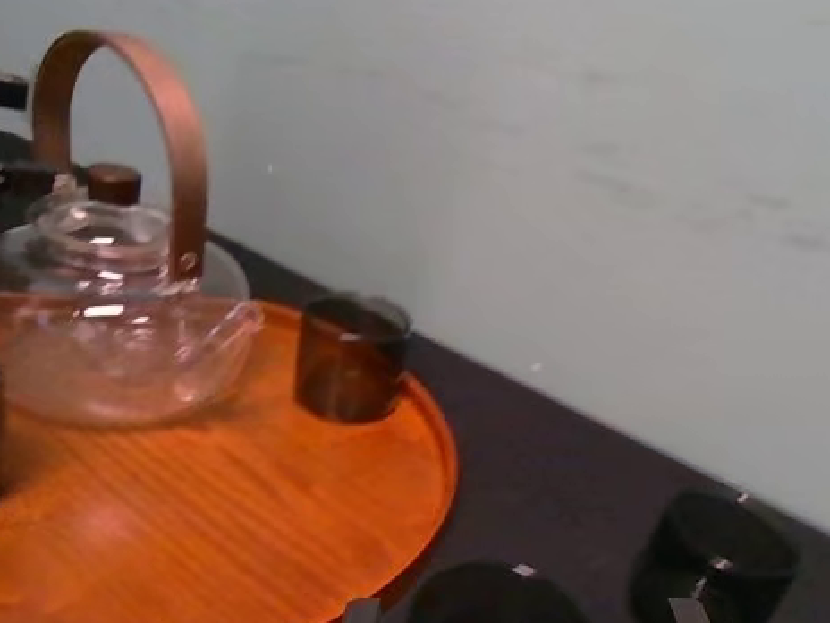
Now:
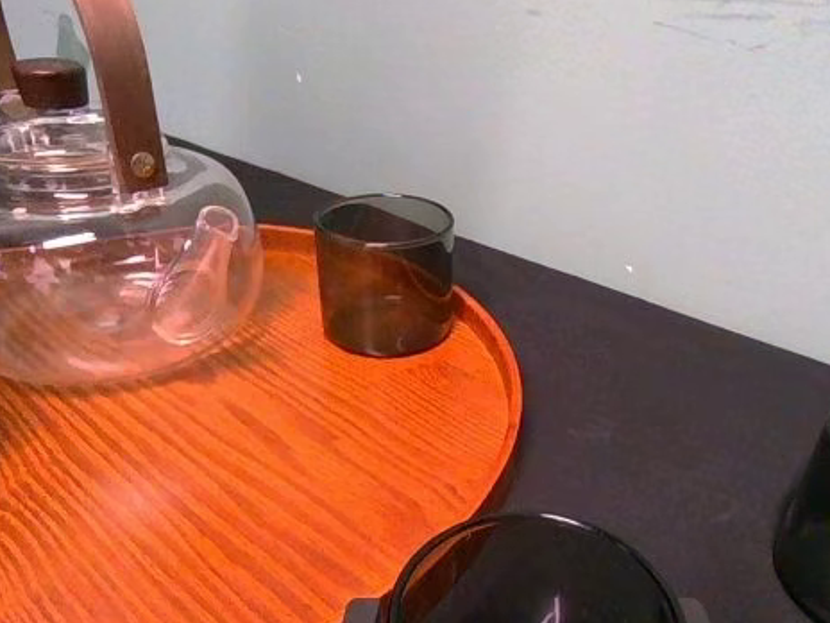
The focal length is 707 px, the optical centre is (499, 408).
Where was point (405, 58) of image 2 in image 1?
[369, 173]
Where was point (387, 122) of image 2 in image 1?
[345, 220]
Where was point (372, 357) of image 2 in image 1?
[335, 422]
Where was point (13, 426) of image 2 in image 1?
[46, 454]
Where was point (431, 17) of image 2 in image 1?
[397, 147]
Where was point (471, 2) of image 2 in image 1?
[431, 144]
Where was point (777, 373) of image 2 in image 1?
[641, 461]
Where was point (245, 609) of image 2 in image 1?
[256, 606]
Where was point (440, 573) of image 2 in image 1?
[419, 581]
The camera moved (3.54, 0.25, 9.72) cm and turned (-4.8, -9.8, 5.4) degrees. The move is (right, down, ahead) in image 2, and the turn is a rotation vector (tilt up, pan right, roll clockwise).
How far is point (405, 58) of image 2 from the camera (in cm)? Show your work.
Same point in image 1: (369, 173)
Lens distortion: small
With the camera's turn undone = (369, 173) rotated by (4.8, 9.8, -5.4) degrees = (465, 118)
Shift in x = 465 − 405 = 60 px
Pixels from centre = 465 − 499 = -34 px
Depth = (focal length × move right − pixels from centre × move ahead) / shift = (707 × 3.54 − (-34) × 9.72) / 60 = (2502.78 − (-330.48)) / 60 = 2833.26 / 60 = 47.2 cm
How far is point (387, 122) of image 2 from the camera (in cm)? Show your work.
Same point in image 1: (345, 220)
Lens distortion: small
With the camera's turn undone = (345, 220) rotated by (4.8, 9.8, -5.4) degrees = (446, 170)
Shift in x = 446 − 387 = 59 px
Pixels from centre = 446 − 499 = -53 px
Depth = (focal length × move right − pixels from centre × move ahead) / shift = (707 × 3.54 − (-53) × 9.72) / 59 = (2502.78 − (-515.16)) / 59 = 3017.94 / 59 = 51.2 cm
